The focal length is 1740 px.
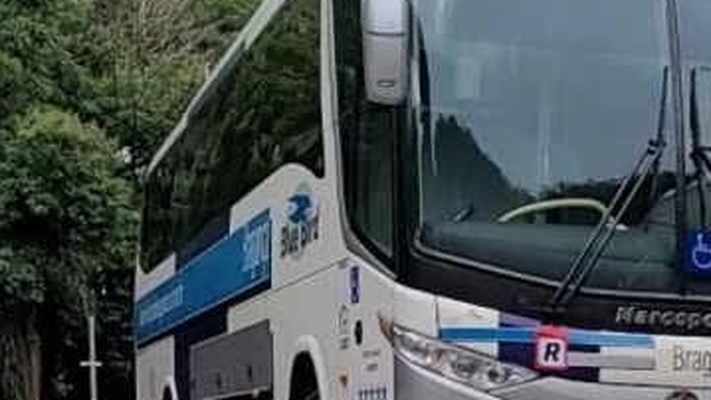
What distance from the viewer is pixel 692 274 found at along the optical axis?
342 inches

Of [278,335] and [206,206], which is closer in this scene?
[278,335]

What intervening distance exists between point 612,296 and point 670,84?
1.19m

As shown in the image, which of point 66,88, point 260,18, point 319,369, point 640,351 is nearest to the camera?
point 640,351

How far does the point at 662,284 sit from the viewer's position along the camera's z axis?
8682 mm

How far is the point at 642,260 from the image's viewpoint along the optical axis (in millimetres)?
8696

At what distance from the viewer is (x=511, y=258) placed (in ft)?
28.5

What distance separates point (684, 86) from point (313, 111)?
2.64 meters

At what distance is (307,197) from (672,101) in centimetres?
274

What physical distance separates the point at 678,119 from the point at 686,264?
2.55ft

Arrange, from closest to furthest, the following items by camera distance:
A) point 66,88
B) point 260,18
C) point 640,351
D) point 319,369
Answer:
point 640,351
point 319,369
point 260,18
point 66,88

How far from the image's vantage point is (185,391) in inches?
632

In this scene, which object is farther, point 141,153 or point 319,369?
point 141,153

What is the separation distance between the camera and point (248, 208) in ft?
42.7

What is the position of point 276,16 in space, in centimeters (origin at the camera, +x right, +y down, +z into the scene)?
(-56, -129, 1234)

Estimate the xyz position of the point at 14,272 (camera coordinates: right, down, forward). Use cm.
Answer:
(-660, 140, 3420)

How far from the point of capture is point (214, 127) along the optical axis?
14948mm

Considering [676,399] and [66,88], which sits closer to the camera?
[676,399]

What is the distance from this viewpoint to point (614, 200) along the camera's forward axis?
345 inches

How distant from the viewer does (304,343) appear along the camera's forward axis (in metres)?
10.9

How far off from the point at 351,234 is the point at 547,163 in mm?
1371

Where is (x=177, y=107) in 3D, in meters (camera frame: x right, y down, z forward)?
(-4.00, -2.07, 39.40)

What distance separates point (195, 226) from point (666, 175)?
788cm
